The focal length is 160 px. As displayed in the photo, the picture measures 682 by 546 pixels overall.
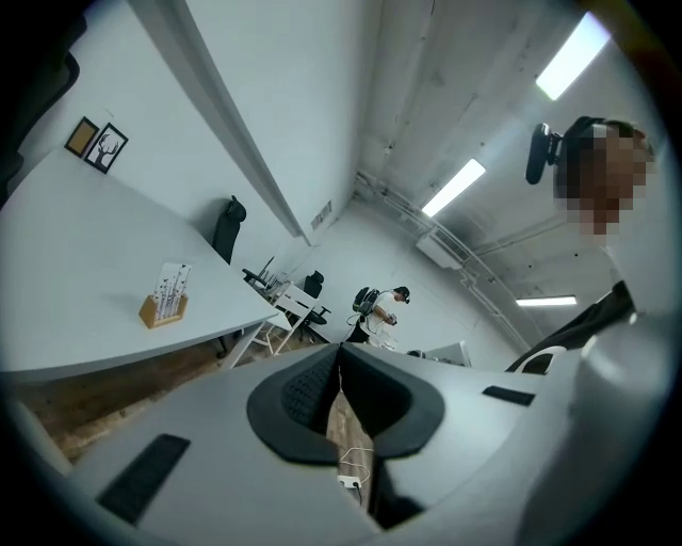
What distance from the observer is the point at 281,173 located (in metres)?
1.254

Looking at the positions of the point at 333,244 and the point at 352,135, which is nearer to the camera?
the point at 352,135

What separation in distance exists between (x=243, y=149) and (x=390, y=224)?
295.1 cm

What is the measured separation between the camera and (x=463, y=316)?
299.9 cm

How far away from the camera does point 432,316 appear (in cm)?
299.6

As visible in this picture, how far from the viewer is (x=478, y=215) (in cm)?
186.5

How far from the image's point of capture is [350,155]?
1.991 meters

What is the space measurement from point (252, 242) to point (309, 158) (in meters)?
1.119

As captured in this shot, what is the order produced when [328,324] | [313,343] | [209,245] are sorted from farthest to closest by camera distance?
[328,324], [313,343], [209,245]

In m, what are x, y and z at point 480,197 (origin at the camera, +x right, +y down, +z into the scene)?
(1.898, -0.979, 1.635)

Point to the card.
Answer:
(174, 285)

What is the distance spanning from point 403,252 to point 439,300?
4.235ft

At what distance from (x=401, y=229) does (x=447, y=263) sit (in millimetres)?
1170

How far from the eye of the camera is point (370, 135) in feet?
5.923

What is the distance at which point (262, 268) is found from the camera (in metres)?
2.268

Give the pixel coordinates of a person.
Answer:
(380, 310)

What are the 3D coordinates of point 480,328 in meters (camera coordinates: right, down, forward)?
(3.348, 1.385, 2.959)

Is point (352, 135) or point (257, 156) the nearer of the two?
point (257, 156)

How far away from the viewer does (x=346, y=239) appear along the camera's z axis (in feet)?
10.481
